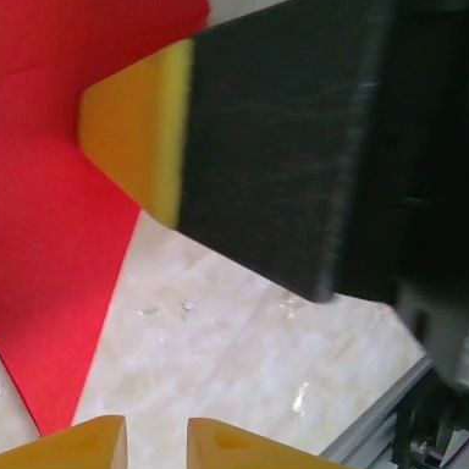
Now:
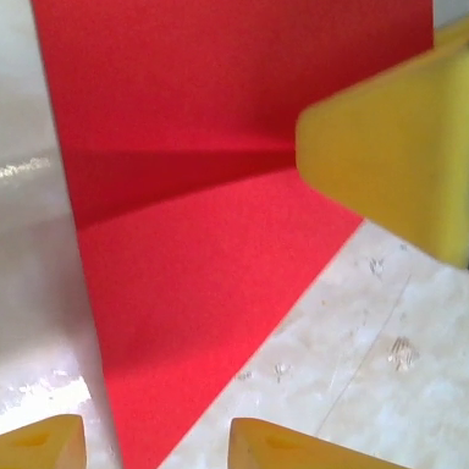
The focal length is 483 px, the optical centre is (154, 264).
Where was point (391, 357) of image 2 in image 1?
[281, 304]
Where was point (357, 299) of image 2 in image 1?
hidden
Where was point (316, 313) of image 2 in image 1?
hidden
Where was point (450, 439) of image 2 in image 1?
[315, 386]
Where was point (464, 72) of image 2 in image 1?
moved
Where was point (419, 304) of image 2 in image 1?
hidden
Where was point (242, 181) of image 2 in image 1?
moved
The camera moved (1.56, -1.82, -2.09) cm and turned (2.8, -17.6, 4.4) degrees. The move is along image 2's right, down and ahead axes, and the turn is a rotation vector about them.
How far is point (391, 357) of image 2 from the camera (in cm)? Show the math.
Match in image 1: (281, 304)
Lens distortion: small
Without the rotation = (281, 304) rotated by (-2.8, 17.6, -4.4) degrees = (465, 318)
Disparity in x = 465 - 391 = 74 px
Pixels from centre = 465 - 154 = 311 px
Depth = (focal length · move right - pixels from centre · move ahead) / disparity = (483 · 1.56 - 311 · (-2.09)) / 74 = (753.48 - (-649.99)) / 74 = 1403.47 / 74 = 19.0 cm
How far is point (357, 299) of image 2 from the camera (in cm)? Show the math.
Match in image 1: hidden, so can't triangulate
Estimated depth ≈ 18.3 cm
